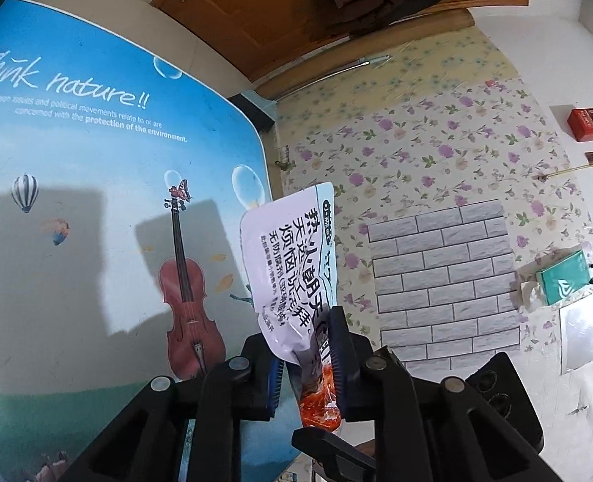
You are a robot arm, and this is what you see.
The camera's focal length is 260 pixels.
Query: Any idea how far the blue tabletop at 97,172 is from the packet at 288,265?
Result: 11.8 centimetres.
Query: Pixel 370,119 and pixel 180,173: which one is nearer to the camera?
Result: Pixel 180,173.
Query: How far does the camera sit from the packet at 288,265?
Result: 9.2 centimetres.
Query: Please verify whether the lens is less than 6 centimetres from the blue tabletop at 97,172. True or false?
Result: False.
